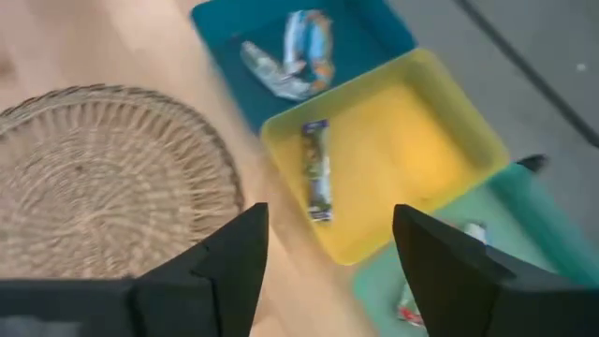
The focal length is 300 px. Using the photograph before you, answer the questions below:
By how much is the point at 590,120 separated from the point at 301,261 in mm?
1866

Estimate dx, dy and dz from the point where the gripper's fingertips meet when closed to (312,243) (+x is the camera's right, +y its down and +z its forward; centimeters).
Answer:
(0.6, 7.9, 27.1)

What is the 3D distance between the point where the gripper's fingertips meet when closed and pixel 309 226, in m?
0.283

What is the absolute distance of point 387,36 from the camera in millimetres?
446

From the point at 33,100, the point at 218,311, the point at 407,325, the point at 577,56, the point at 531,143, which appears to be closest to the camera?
the point at 218,311

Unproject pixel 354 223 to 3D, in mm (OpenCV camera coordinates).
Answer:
(72, 74, 392)

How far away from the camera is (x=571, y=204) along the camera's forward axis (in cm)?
135.3

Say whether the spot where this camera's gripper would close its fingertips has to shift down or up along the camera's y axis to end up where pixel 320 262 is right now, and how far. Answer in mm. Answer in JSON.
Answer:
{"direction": "down", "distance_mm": 101}

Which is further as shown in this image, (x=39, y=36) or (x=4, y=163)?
(x=39, y=36)

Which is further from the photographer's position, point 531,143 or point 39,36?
point 531,143

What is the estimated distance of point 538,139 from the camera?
1.441 meters

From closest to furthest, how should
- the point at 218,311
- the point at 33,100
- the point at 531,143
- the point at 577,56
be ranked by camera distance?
the point at 218,311 < the point at 33,100 < the point at 531,143 < the point at 577,56

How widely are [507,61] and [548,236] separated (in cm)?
155.4

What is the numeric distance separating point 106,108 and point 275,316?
347 mm

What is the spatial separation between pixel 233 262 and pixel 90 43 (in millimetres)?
503

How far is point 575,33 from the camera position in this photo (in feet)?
5.429

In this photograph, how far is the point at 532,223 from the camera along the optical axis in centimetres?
38.3

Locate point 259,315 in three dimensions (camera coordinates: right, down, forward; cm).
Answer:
(-4.5, 17.4, 35.0)

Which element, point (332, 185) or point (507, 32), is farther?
point (507, 32)

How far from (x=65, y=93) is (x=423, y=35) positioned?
1614 millimetres

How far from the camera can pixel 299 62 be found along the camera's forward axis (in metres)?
0.416

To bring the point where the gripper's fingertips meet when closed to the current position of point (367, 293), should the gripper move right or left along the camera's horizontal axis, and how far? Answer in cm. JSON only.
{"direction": "right", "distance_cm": 7.3}

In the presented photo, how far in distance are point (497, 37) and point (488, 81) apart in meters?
0.293

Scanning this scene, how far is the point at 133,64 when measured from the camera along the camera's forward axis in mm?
430

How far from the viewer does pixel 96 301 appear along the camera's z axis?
0.034 meters

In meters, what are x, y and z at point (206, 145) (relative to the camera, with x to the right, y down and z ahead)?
(-0.122, -0.027, 0.401)

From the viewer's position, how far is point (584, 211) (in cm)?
134.8
